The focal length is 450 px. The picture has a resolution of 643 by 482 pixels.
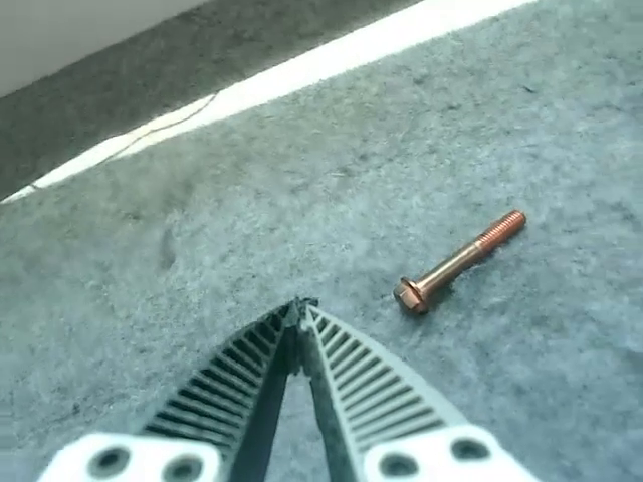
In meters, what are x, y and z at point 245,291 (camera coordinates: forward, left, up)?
(0.256, 0.043, -0.029)

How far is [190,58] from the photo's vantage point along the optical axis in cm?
35.9

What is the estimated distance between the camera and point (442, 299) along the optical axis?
225 mm

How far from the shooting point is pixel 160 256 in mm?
283

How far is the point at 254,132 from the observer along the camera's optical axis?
12.06 inches

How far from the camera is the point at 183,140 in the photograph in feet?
1.053

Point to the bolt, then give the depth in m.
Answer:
[456,263], 0.221 m

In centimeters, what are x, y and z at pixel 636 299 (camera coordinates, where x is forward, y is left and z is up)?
(20.2, -14.0, -2.7)

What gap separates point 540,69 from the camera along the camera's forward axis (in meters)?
0.267

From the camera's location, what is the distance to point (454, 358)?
0.696 feet

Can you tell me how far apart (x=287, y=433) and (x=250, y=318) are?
0.205 feet

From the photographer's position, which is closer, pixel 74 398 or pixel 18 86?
pixel 74 398

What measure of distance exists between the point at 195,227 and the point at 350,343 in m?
0.202

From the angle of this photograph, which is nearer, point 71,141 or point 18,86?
point 71,141

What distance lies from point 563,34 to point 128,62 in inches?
12.77

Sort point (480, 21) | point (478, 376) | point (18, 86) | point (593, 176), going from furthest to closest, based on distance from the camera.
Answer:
point (18, 86), point (480, 21), point (593, 176), point (478, 376)

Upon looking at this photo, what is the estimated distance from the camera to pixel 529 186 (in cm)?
23.8

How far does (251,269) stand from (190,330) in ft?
0.158
